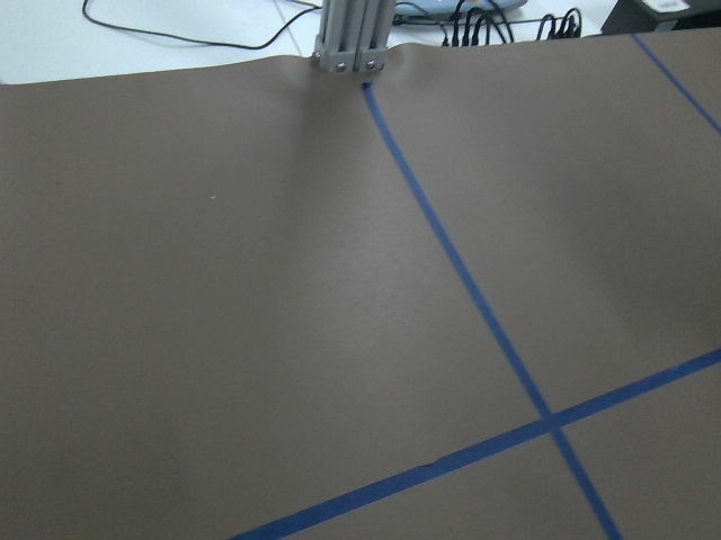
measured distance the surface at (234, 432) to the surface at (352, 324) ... 4 inches
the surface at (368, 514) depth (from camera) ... 12 inches
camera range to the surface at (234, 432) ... 13 inches
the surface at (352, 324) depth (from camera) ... 15 inches
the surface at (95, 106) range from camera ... 17 inches
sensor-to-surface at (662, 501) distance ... 14 inches
